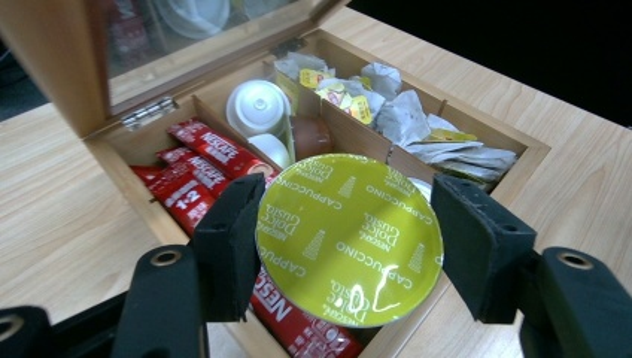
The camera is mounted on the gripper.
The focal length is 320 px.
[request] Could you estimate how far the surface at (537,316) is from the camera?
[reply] approximately 61 mm
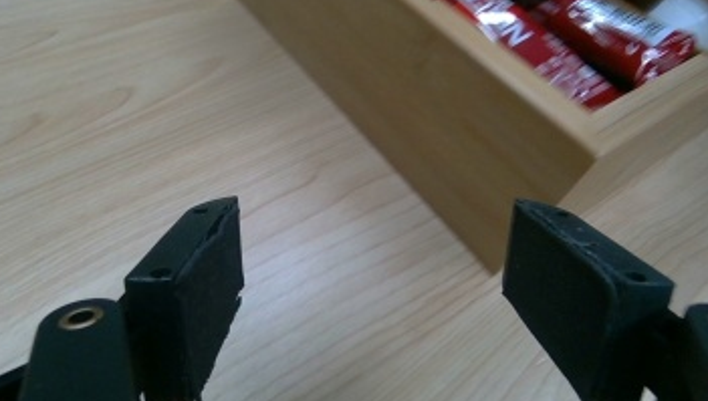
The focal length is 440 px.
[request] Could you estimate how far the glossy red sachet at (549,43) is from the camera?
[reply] approximately 151 mm
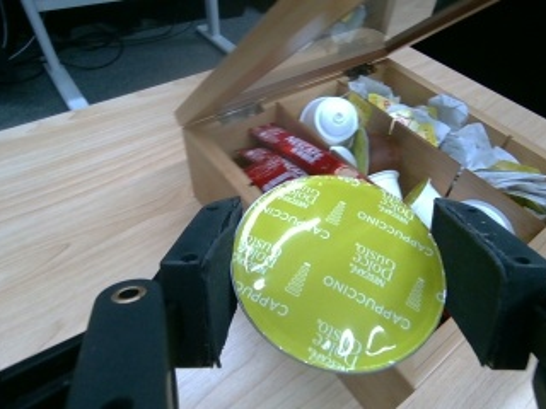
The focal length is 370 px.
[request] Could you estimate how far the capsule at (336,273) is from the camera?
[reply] approximately 75 mm
